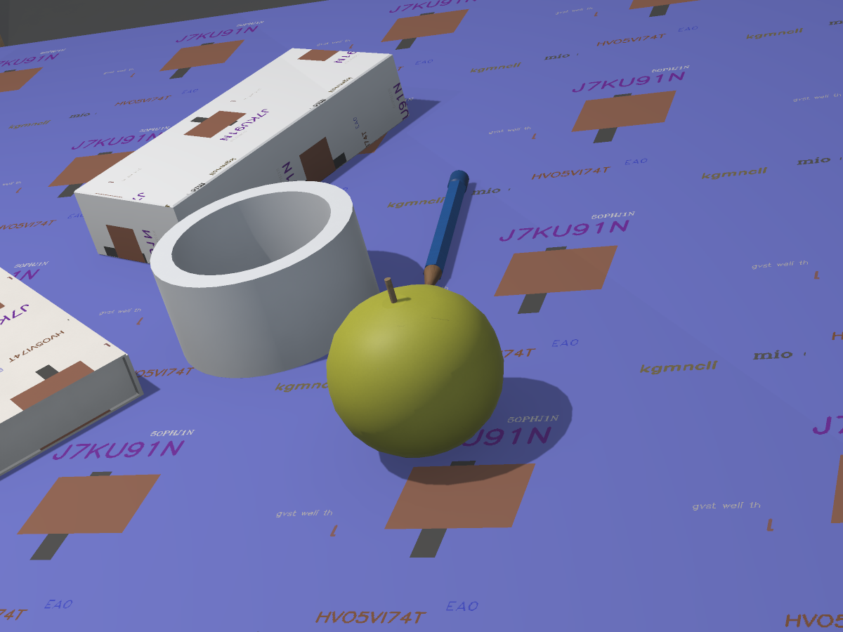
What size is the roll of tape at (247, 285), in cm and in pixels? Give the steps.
Actual size ≈ 9.4 cm
Opposite edges: (168, 312), (365, 247)
Size in pixels = √((365 − 168)² + (312 − 247)²) = 207 px
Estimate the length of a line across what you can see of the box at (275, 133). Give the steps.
Actual size ≈ 19.7 cm
Opposite edges: (97, 251), (393, 57)
Size in pixels = √((393 − 97)² + (251 − 57)²) = 354 px
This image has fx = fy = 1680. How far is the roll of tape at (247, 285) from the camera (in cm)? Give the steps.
Depth = focal length × actual size / size in pixels = 1680 × 9.4 / 207 = 76.3 cm
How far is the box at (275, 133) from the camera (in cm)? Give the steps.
Depth = focal length × actual size / size in pixels = 1680 × 19.7 / 354 = 93.5 cm
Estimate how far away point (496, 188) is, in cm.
85.3
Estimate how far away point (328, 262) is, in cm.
73.9
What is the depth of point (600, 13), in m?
1.025
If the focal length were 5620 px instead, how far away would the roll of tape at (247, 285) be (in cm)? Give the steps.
Depth = focal length × actual size / size in pixels = 5620 × 9.4 / 207 = 255.2 cm
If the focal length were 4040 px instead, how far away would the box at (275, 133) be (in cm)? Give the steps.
Depth = focal length × actual size / size in pixels = 4040 × 19.7 / 354 = 224.8 cm
